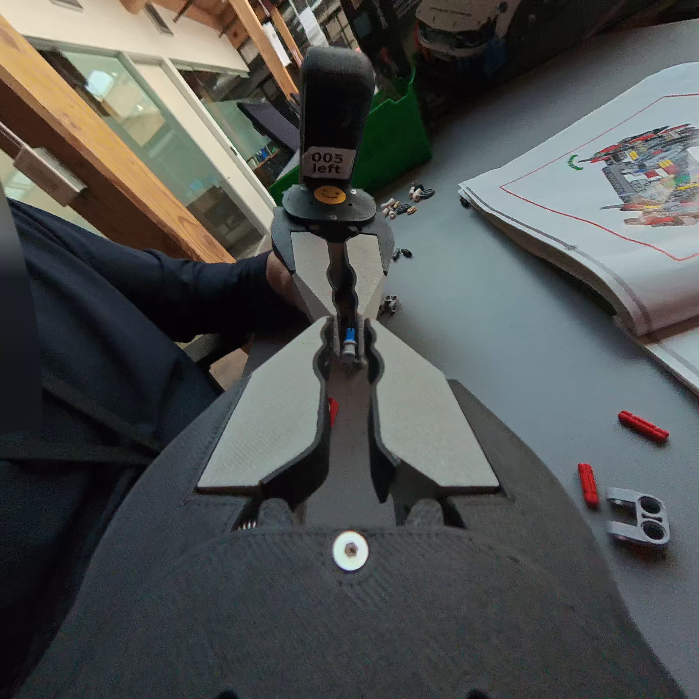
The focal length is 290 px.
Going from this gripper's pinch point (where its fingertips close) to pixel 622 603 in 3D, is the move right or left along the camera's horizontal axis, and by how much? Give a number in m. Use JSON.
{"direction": "right", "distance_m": 0.045}

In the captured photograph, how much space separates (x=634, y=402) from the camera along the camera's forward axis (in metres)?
0.13

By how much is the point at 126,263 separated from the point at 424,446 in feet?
1.40

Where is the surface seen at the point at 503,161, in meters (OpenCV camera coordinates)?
(0.176, -0.215, 0.335)

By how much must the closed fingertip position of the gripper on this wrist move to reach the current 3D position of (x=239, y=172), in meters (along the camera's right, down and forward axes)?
(-1.772, -2.842, 4.567)

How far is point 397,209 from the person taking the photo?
40.5 cm

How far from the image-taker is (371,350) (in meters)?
0.11

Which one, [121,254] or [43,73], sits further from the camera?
[43,73]

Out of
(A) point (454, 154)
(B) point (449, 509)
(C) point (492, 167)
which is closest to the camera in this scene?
(B) point (449, 509)

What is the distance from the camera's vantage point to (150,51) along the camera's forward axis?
3.68 metres

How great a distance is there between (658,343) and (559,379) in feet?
0.14

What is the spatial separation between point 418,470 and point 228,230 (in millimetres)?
5119

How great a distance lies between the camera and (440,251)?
0.29 metres

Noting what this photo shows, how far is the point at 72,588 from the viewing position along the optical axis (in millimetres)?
212

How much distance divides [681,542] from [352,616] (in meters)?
0.13

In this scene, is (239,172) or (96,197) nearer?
(96,197)

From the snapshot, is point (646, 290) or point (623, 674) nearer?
point (623, 674)

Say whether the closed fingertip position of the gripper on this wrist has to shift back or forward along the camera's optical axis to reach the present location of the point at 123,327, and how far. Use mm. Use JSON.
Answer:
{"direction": "forward", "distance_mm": 158}

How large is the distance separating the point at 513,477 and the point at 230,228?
5.13 m

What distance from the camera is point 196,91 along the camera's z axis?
15.402 feet

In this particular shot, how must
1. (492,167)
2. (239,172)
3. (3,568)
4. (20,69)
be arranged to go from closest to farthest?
1. (3,568)
2. (492,167)
3. (20,69)
4. (239,172)

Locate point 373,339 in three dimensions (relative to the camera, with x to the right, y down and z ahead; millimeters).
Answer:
(10, -4, 118)

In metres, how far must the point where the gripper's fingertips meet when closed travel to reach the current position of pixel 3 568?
0.28

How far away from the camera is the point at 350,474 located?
0.603 ft

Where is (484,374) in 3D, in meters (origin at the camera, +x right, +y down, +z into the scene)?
(0.082, 0.015, 0.177)

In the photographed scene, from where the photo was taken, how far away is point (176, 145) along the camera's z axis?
3.79 metres

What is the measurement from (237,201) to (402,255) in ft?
16.07
